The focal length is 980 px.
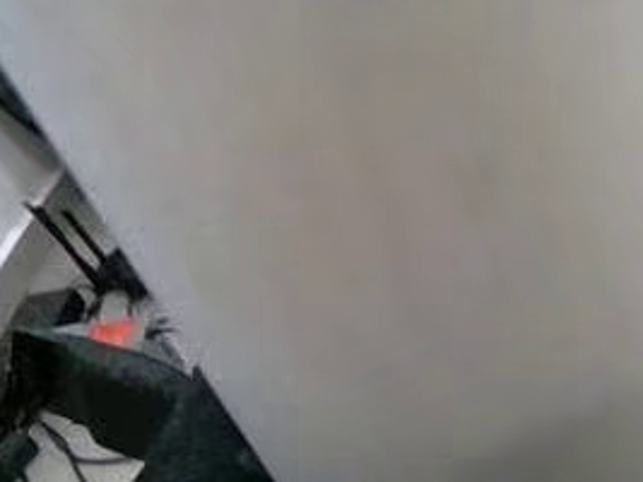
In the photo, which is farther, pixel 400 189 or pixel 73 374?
pixel 73 374

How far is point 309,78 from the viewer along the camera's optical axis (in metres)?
0.05

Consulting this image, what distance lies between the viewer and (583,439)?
0.178 feet

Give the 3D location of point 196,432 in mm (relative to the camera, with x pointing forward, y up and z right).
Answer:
(70, -13, -9)

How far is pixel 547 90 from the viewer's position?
5.2 cm

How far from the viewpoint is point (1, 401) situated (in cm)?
23.0

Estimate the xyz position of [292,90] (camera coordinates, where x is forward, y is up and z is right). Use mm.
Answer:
(51, 8, -1)

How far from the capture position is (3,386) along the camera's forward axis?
231 mm

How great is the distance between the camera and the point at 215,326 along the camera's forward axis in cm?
5.8

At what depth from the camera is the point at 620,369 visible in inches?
2.08

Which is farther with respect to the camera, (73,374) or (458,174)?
(73,374)

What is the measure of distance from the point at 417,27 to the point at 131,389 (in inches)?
7.56

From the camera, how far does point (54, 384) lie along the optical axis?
235mm

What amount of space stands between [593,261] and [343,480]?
2.0cm

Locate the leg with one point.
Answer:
(384, 169)
